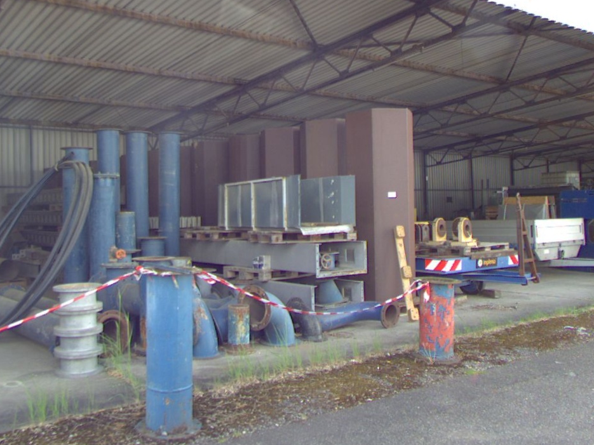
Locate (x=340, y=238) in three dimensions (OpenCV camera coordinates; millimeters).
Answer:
(526, 192, 8189)

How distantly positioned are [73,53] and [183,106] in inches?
213

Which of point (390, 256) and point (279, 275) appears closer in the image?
point (390, 256)

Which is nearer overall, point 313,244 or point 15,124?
point 313,244

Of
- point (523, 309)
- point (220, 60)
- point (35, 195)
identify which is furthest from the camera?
point (220, 60)

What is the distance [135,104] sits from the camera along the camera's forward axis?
1719 cm

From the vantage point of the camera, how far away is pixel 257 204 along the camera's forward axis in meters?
8.34

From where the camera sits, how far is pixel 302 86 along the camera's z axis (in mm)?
17743

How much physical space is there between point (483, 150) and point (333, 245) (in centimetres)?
2690

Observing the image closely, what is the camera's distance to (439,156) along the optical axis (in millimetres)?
31534

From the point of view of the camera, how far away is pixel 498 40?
15.9 m

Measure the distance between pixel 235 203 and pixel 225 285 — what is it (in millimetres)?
1150

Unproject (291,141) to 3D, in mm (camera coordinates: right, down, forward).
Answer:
(-94, -1244, 10070)

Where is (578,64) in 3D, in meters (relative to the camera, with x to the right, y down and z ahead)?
(7.44, -4.09, 17.94)

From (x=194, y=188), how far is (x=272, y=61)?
4.94m

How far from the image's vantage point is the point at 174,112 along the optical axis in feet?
62.8

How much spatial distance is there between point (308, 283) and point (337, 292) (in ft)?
3.11

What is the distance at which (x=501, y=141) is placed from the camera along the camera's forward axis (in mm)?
32011

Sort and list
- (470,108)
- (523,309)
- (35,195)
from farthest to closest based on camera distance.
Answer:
(470,108)
(523,309)
(35,195)

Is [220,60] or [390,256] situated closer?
[390,256]

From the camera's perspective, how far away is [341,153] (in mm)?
9323

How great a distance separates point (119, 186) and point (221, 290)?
205 cm

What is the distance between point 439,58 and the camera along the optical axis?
16.7 m
